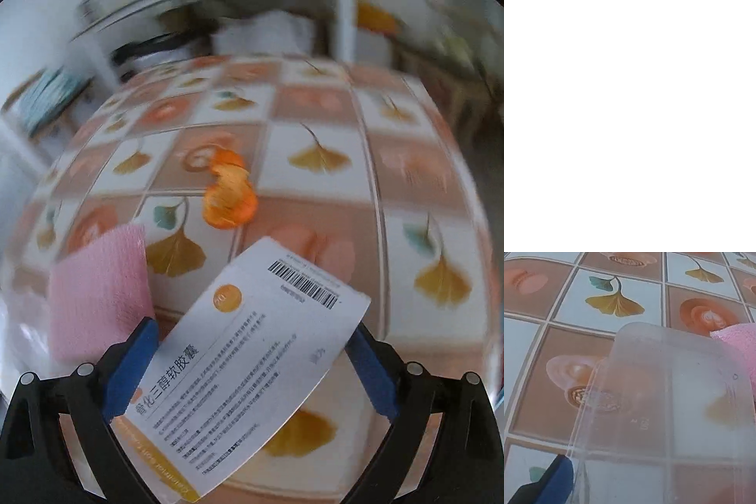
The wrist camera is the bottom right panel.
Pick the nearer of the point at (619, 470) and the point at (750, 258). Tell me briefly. The point at (619, 470), I think.
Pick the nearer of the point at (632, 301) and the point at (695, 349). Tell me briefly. The point at (695, 349), I think.
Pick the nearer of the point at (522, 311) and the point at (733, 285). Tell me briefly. The point at (522, 311), I think.
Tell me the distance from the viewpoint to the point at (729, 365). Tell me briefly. Roughly 20.8 cm from the viewpoint.
